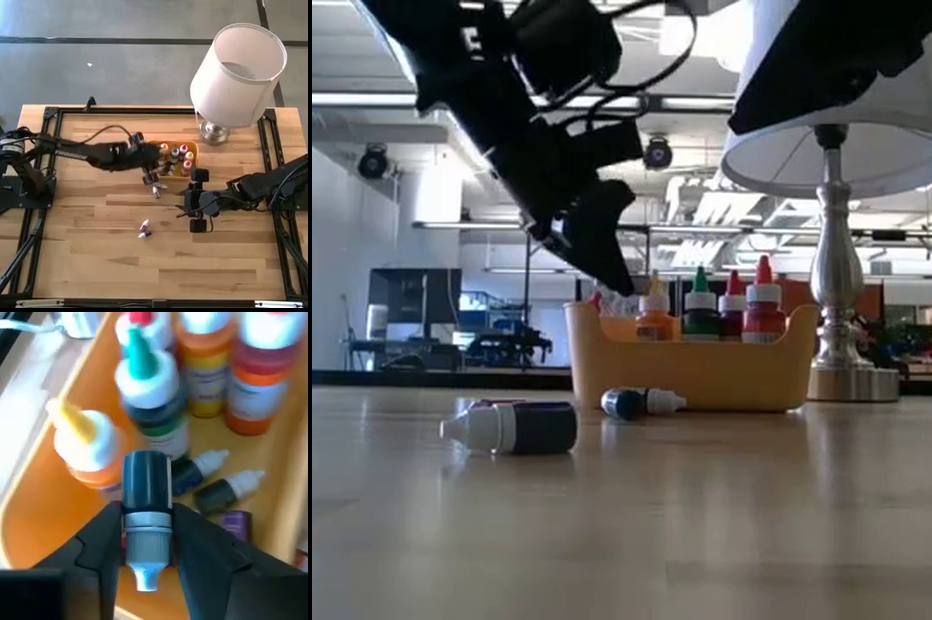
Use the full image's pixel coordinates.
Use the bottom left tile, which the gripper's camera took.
> How should I move — left/right, up/down — so the gripper aims at the dark bottle at 147,504? Use millimeters. No need to be exact.
Left by 2 millimetres / up by 10 millimetres
> Tell me the along-axis distance from the gripper's tips to the upright bottles at 209,363. Use millimeters. No need to be exact.
86 millimetres
> how much to move the arm left or right and up or down so it lines up with the upright bottles at 209,363
Use millimeters. No need to be exact.
Right by 42 millimetres / up by 57 millimetres
> Please report the distance between the lens and the dark bottle at 147,504. Use millimeters. No need to be exact.
97 millimetres
